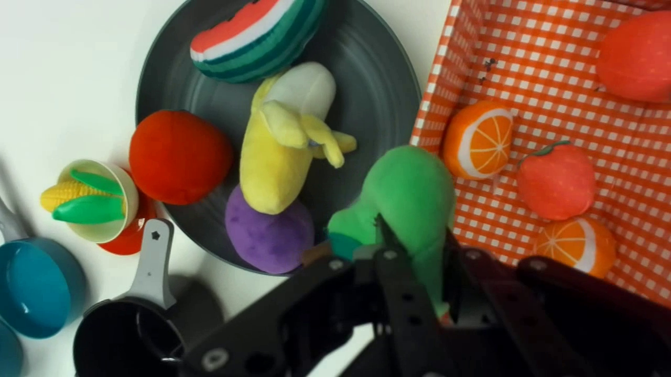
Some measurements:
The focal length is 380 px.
camera-to-green plush toy seen at (411,181) distance: 6.0 inches.
pixel (448,264) camera depth: 5.2 inches.
camera proximity pixel (376,218) vs pixel (377,82): Pixel (376,218).
true distance the green plush toy seen at (411,181) to pixel (103,289): 17.0 inches.
